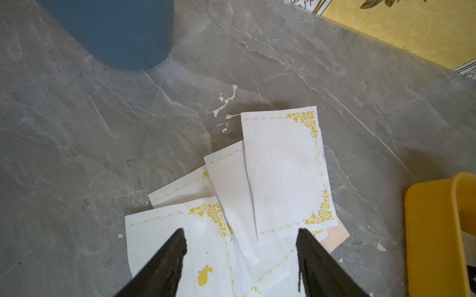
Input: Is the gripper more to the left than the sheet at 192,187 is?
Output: no
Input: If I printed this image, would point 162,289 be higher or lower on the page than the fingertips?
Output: lower
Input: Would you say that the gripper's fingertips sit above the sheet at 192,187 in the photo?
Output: no
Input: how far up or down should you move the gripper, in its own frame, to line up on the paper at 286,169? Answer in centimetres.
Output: down 3.4 centimetres
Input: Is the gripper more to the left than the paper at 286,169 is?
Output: yes
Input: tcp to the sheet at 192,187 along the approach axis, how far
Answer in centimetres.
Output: 9.0 centimetres
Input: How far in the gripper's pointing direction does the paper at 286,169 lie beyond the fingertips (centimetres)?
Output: 11.2 centimetres
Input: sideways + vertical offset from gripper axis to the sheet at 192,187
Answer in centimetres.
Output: left 5.5 centimetres, down 4.3 centimetres
